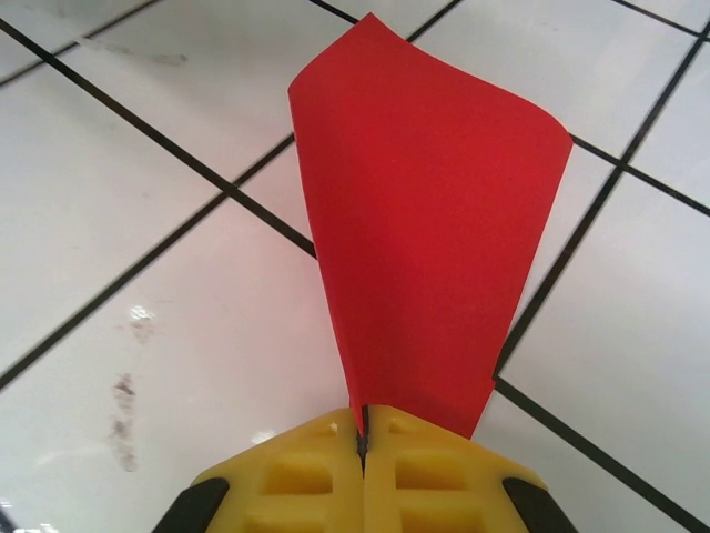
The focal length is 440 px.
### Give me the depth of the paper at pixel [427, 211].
14.1cm

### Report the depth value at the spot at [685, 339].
12.9cm

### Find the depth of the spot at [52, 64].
16.8cm

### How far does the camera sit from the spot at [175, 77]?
16.9cm

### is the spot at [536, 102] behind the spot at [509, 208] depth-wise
yes

